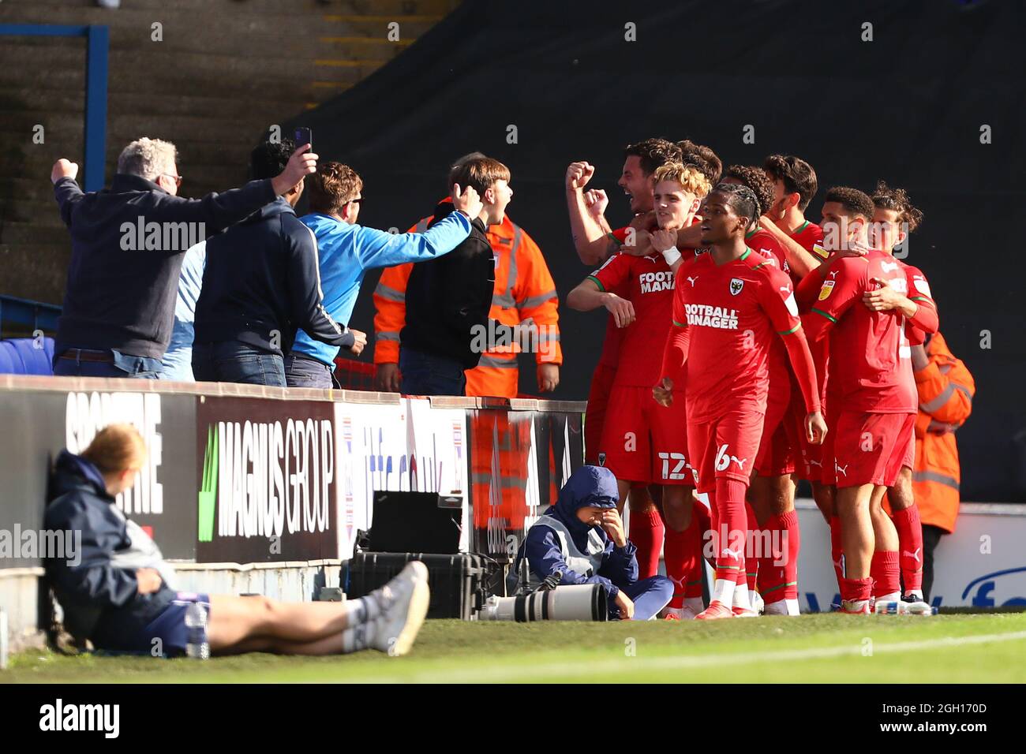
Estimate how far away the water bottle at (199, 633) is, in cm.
1115.6
